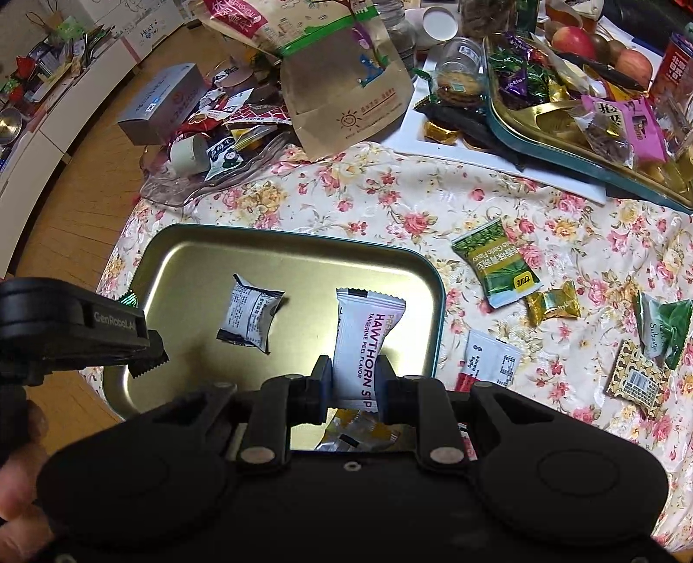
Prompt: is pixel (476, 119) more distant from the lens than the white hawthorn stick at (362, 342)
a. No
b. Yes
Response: b

